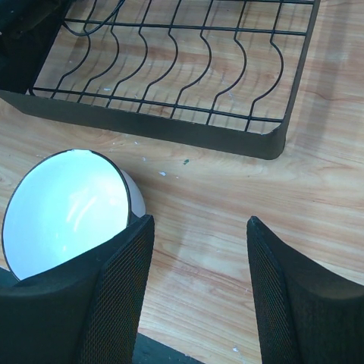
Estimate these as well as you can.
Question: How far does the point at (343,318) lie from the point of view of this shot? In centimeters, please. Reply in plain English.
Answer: The depth of the point at (343,318) is 4.4 centimeters.

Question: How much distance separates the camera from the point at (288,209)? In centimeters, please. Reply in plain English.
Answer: In camera coordinates, the point at (288,209) has a depth of 27.0 centimeters.

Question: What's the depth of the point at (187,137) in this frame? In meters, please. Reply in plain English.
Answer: The z-distance from the camera to the point at (187,137) is 0.274 meters.

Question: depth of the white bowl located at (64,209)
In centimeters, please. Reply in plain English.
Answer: The range from the camera to the white bowl located at (64,209) is 30.3 centimeters.

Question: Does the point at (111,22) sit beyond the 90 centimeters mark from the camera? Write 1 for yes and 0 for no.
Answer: 0

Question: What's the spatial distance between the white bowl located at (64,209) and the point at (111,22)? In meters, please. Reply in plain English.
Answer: Going straight from the white bowl located at (64,209) to the point at (111,22) covers 0.221 meters.

